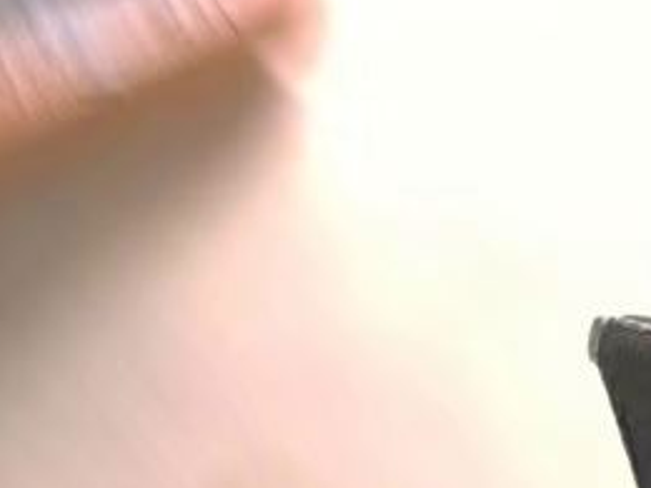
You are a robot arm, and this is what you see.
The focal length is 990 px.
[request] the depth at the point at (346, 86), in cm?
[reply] 21.0
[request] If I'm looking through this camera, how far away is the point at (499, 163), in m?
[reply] 0.195
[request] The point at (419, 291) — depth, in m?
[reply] 0.182
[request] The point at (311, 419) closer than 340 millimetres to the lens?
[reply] Yes.
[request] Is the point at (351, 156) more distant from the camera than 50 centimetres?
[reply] No.
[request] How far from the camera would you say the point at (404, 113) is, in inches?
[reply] 8.1
